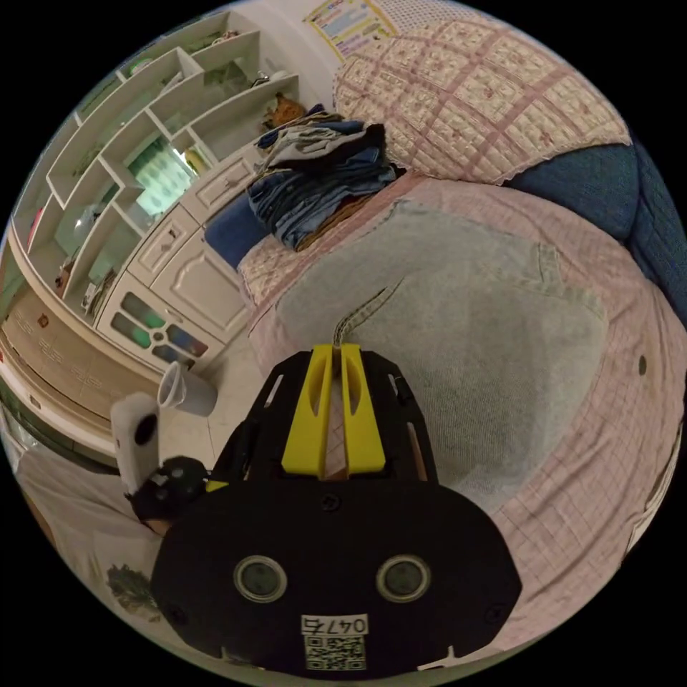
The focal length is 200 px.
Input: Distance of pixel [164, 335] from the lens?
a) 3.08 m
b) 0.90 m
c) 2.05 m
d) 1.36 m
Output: d)
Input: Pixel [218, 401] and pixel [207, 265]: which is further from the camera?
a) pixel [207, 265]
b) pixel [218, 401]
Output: b)
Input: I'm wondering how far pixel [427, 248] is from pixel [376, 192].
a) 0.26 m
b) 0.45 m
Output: b)
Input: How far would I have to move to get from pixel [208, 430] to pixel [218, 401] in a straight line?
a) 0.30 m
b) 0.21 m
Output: a)
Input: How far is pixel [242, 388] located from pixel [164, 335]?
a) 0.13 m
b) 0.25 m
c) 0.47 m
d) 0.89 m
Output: d)
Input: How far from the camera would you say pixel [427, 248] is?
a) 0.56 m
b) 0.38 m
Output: b)
